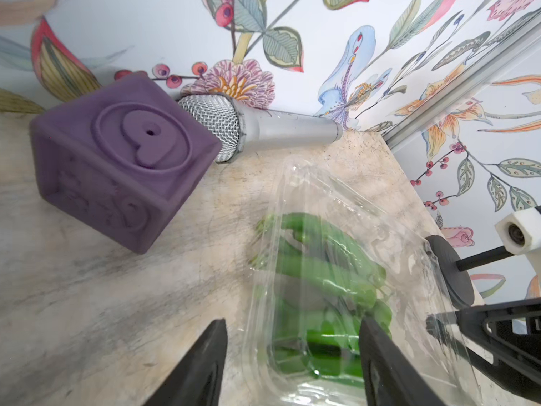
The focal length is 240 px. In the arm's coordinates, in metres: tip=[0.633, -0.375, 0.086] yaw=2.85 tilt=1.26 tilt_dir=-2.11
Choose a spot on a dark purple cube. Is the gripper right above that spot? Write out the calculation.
Dark purple cube: at (125, 154)
Going straight down, the gripper lands at: (221, 357)
Offset right in the picture: about -0.081 m
Offset up in the picture: about 0.056 m
Picture right, in the arm's axes = (cos(yaw), sin(yaw)) = (cos(2.85), sin(2.85)) = (-0.958, 0.287)
Picture up, in the arm's axes = (-sin(yaw), cos(yaw)) = (-0.287, -0.958)
Move = offset right * picture right + offset up * picture up = -0.081 * (-0.958, 0.287) + 0.056 * (-0.287, -0.958) = (0.062, -0.077) m
New position = tip + move = (0.633, -0.375) + (0.062, -0.077) = (0.695, -0.452) m
Distance to move = sqrt(0.062^2 + (-0.077)^2) = 0.099 m
Lined up (within 0.02 m)? 0.099 >= 0.02, so no
